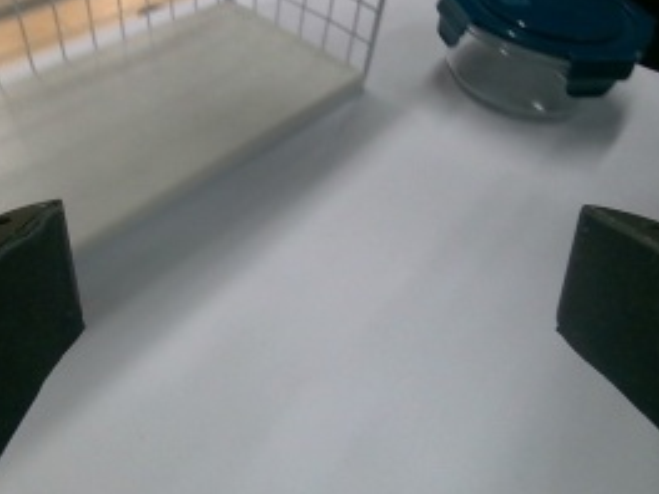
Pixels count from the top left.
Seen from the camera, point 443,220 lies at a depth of 35 centimetres.
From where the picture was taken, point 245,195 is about 33 centimetres away.
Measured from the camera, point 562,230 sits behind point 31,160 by 6 centimetres.
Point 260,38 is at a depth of 43 centimetres.
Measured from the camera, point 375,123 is 40 centimetres away.
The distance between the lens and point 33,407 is 23 centimetres.
